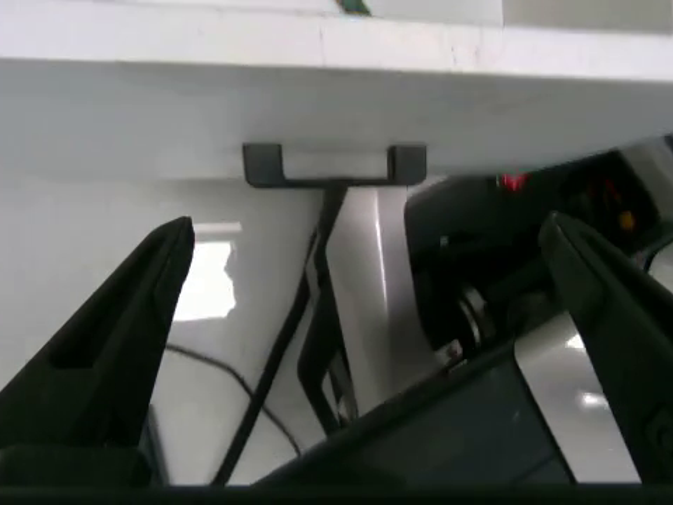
**Question:** How far off is point x=20, y=243 from point x=417, y=373, in cm? Just the number.
**Answer:** 53.6

**Question:** Estimate depth: point x=476, y=216. Answer in cm. Just the number.
**Answer:** 48.5

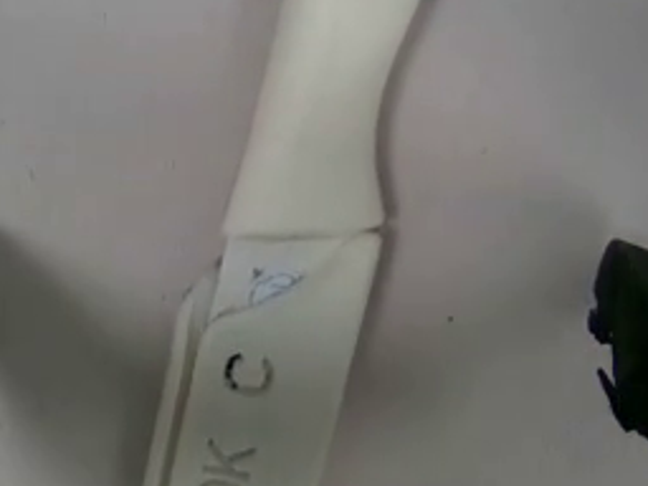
**Question:** How far off is point x=391, y=218 from point x=143, y=140, in cm? Just the number.
**Answer:** 3.9

**Question:** Estimate depth: point x=289, y=484. Answer in cm. Just the number.
**Answer:** 12.3

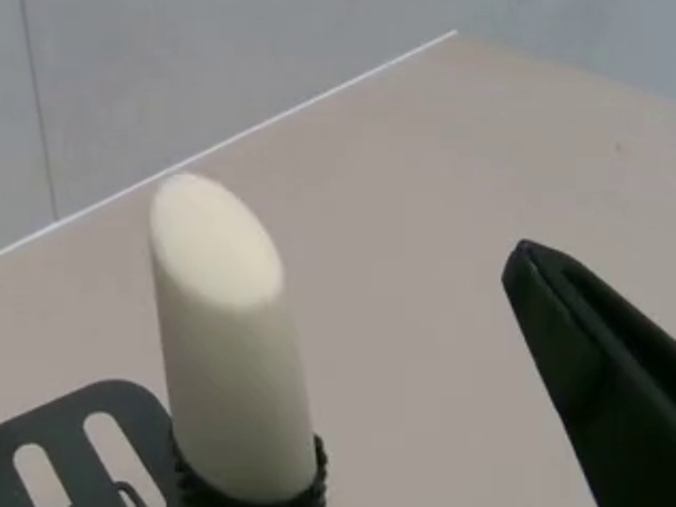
**Question:** How far off is point x=508, y=395 from point x=623, y=363, in cm? Just the number.
**Answer:** 40.2

**Question:** Estimate depth: point x=546, y=271. Answer in cm. Just the number.
**Answer:** 12.5

